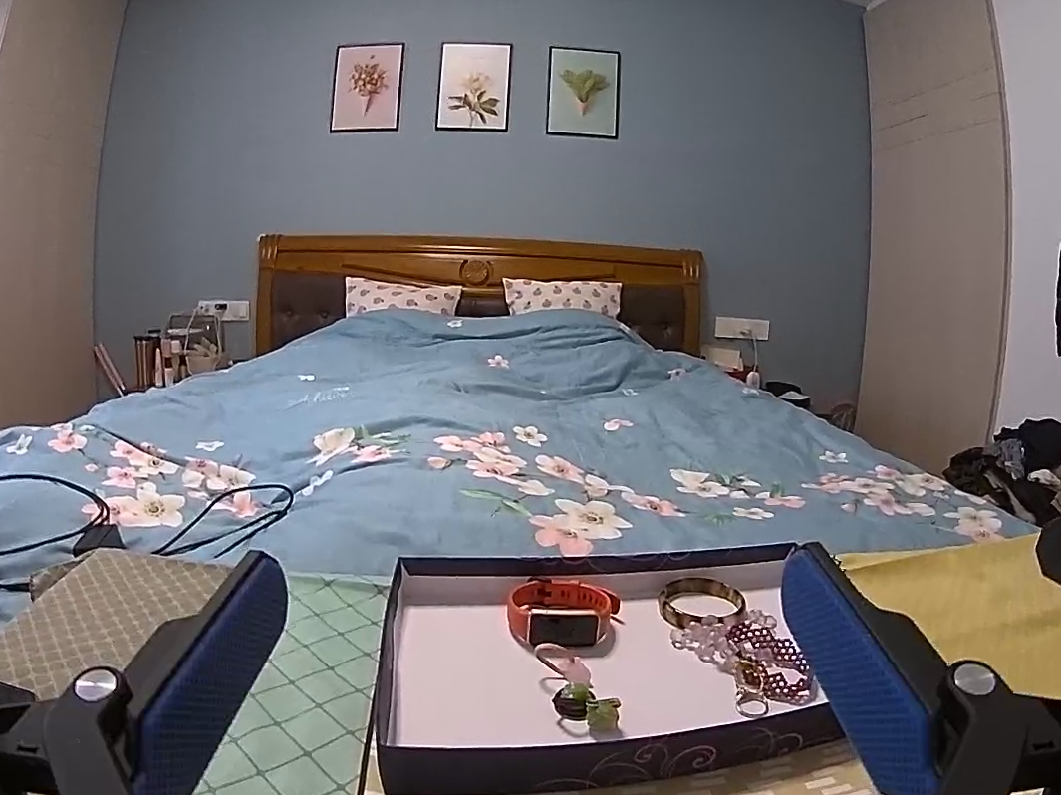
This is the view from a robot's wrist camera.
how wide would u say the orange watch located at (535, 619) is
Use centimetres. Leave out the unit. 6.5
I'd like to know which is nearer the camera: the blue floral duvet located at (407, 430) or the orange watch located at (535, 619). orange watch
